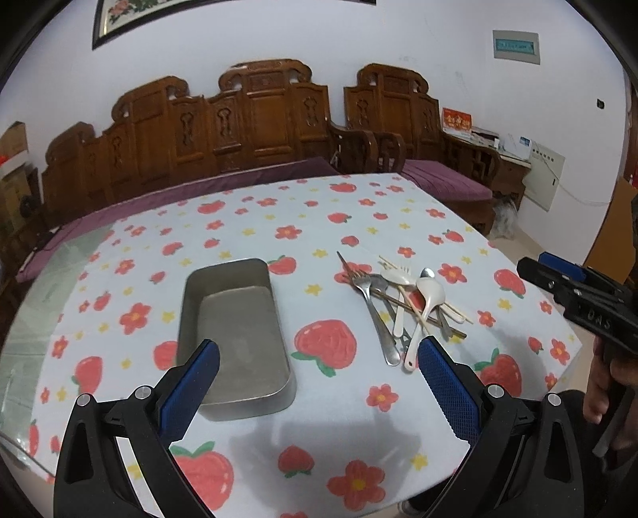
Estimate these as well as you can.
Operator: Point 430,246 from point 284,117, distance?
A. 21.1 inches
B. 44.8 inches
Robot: B. 44.8 inches
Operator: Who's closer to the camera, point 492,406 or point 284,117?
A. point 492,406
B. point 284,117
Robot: A. point 492,406
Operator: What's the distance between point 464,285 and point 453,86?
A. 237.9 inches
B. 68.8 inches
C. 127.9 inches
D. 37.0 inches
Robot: B. 68.8 inches
